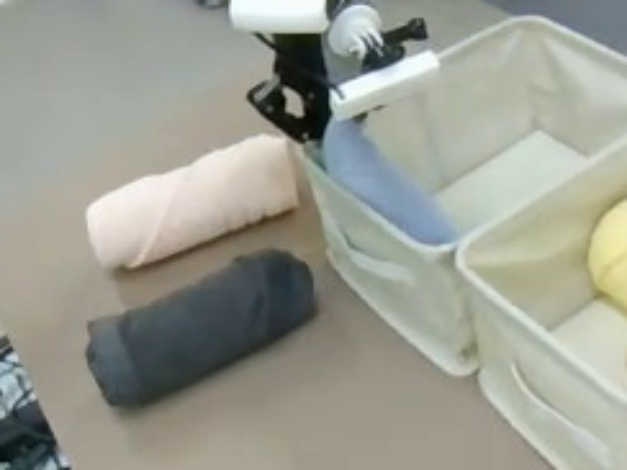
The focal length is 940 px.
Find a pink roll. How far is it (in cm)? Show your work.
Position in the image: (160, 217)
Edge pixels: (181, 169), (208, 241)
Size in the image = √((208 − 181)² + (241 − 169)²) = 77 px
True size ≈ 7.8 cm
Distance = focal length × true size ÷ size in the image = 940 × 7.8 ÷ 77 = 95.2 cm
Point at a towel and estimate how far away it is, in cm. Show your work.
Position in the image: (168, 345)
Edge pixels: (92, 375), (311, 278)
Size in the image = √((311 − 92)² + (375 − 278)²) = 240 px
True size ≈ 20.8 cm
Distance = focal length × true size ÷ size in the image = 940 × 20.8 ÷ 240 = 81.5 cm
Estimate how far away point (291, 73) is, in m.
0.650
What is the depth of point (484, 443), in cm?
71.3
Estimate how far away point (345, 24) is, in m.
0.618
